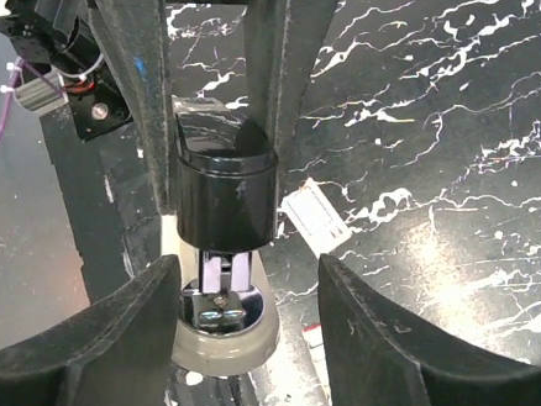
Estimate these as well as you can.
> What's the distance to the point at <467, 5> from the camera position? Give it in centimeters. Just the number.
47.9
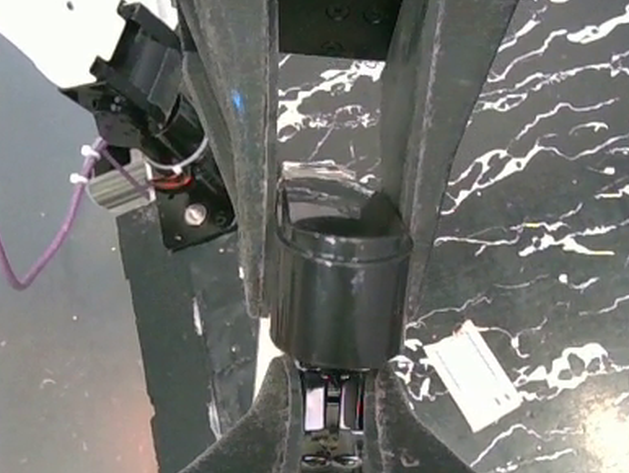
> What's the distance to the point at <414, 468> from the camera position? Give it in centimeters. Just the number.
8.2
